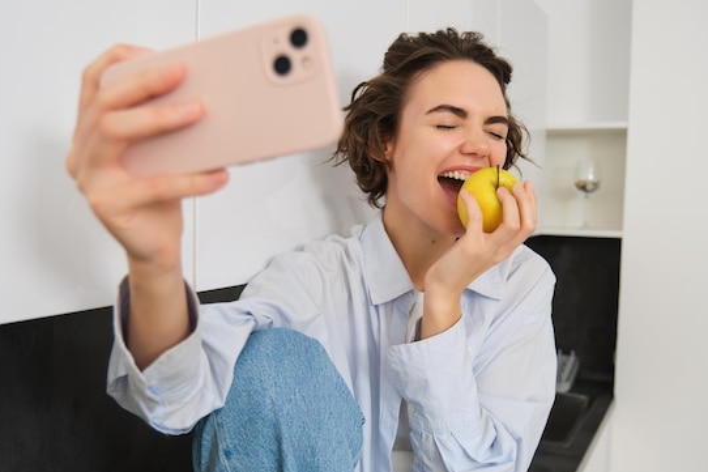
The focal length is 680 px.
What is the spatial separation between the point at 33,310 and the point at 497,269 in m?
0.78

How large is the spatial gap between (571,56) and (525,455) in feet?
5.76

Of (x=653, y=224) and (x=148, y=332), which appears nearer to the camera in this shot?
(x=148, y=332)

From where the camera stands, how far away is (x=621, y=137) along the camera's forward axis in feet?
7.92

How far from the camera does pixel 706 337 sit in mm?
2068

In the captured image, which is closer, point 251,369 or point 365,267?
point 251,369

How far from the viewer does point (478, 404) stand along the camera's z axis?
1.01 metres

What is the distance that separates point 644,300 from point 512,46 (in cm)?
89

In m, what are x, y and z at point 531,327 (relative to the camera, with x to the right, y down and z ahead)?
(0.30, 0.15, 1.15)

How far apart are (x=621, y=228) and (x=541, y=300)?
4.48ft

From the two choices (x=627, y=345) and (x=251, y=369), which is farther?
(x=627, y=345)

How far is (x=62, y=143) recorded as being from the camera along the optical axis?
668mm

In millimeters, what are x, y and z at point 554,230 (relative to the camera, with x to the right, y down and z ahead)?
(665, -17, 2291)

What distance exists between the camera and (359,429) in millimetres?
865

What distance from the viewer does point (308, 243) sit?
1.14 metres

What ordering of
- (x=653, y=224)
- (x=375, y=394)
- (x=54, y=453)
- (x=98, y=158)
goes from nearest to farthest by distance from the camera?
(x=98, y=158) → (x=54, y=453) → (x=375, y=394) → (x=653, y=224)

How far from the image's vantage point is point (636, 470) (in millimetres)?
2191

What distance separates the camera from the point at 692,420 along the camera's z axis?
6.92 feet

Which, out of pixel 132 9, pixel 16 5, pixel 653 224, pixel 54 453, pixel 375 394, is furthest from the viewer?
pixel 653 224

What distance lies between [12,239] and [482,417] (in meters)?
0.69

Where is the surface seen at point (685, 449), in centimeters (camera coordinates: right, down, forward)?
(102, 65, 213)

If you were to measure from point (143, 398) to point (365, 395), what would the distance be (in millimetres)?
492

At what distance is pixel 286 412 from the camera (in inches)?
29.3
